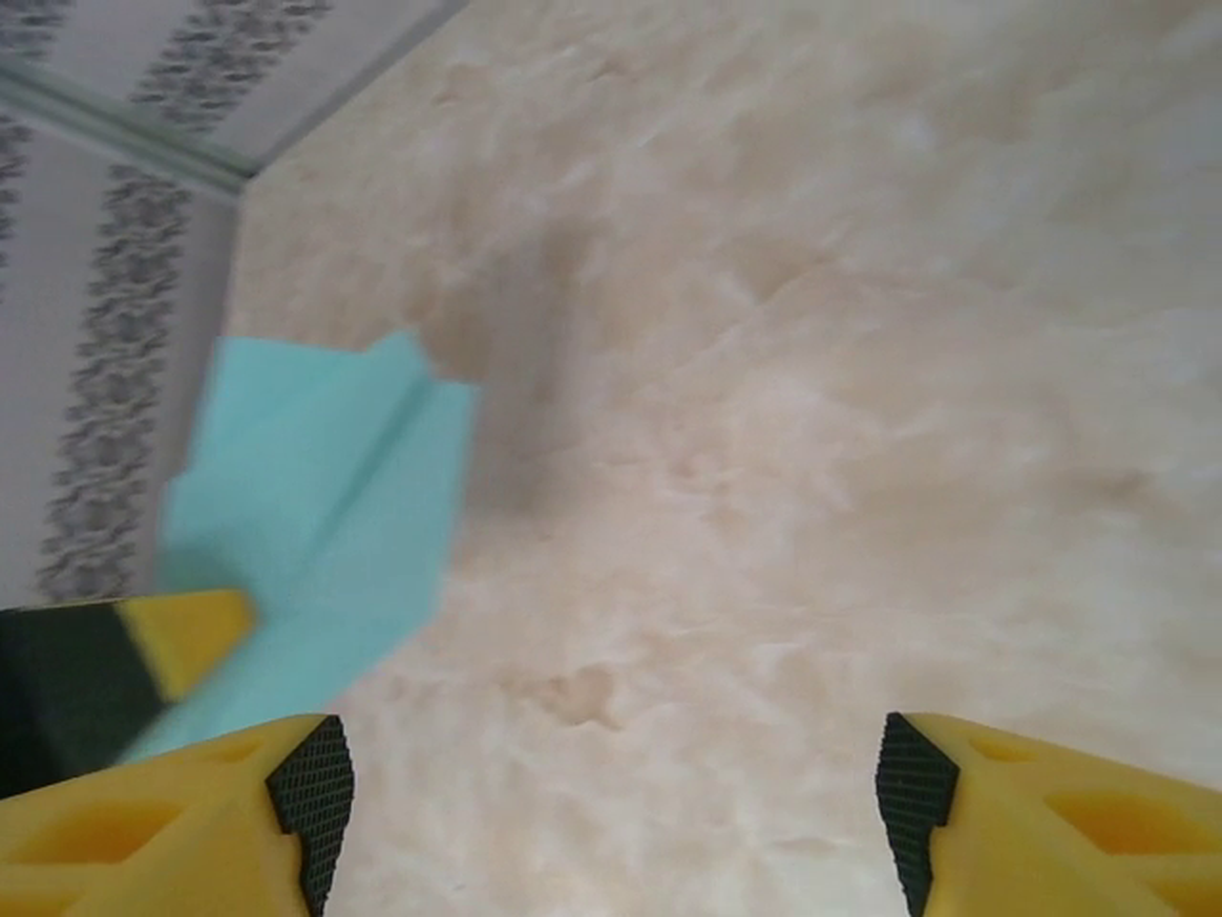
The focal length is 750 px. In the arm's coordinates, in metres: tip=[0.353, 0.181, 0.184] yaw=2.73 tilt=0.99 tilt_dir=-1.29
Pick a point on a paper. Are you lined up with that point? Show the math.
Paper: at (316, 497)
Going straight down, the gripper lands at: (1033, 696)
Offset right in the image ≈ -0.193 m
Offset up in the image ≈ 0.068 m
Image right, in the arm's axes = (cos(yaw), sin(yaw)) = (cos(2.73), sin(2.73)) = (-0.916, 0.400)
Image up, in the arm's axes = (-sin(yaw), cos(yaw)) = (-0.400, -0.916)
Move = offset right × image right + offset up × image up = -0.193 × (-0.916, 0.400) + 0.068 × (-0.400, -0.916) = (0.150, -0.139) m
Target = tip + move = (0.353, 0.181) + (0.150, -0.139) = (0.503, 0.042) m
Length of the move = √(0.150² + (-0.139)²) = 0.205 m
Lined up (within 0.02 m)? 0.205 ≥ 0.02, so no
